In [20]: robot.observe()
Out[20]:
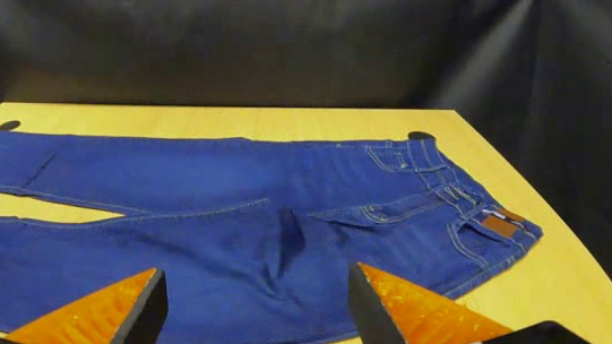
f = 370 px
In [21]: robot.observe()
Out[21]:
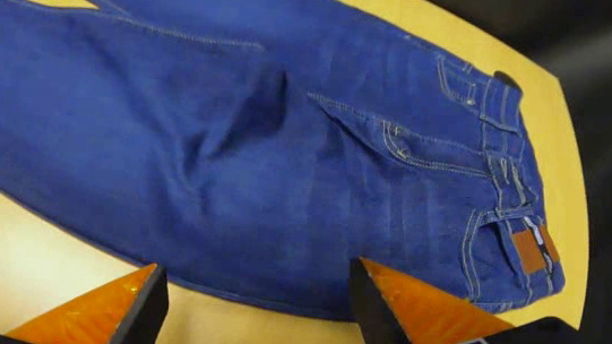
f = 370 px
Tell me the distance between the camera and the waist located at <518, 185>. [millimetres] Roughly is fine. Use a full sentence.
Measured from the camera, the waist located at <518, 185> is 303 millimetres away.
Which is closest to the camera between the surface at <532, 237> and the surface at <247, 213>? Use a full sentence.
Out of the surface at <532, 237> and the surface at <247, 213>, closest to the camera is the surface at <247, 213>.
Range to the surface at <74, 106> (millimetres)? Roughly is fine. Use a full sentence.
Along the camera's viewing axis, the surface at <74, 106> is 219 millimetres out.
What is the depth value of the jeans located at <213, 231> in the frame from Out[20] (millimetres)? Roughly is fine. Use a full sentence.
By my estimate, the jeans located at <213, 231> in the frame from Out[20] is 378 millimetres from the camera.
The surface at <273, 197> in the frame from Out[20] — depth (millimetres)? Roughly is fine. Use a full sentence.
The range from the camera to the surface at <273, 197> in the frame from Out[20] is 455 millimetres.
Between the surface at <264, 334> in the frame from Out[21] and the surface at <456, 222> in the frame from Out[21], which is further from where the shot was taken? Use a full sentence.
Between the surface at <456, 222> in the frame from Out[21] and the surface at <264, 334> in the frame from Out[21], the object deeper in the scene is the surface at <456, 222> in the frame from Out[21].
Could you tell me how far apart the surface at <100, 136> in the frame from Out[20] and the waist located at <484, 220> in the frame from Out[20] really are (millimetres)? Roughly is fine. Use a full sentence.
The waist located at <484, 220> in the frame from Out[20] lies at a distance from the surface at <100, 136> in the frame from Out[20] of about 618 millimetres.
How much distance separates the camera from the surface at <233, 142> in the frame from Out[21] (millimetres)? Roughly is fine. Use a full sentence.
The surface at <233, 142> in the frame from Out[21] sits 244 millimetres from the camera.
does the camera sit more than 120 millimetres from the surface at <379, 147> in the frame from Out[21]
Yes.
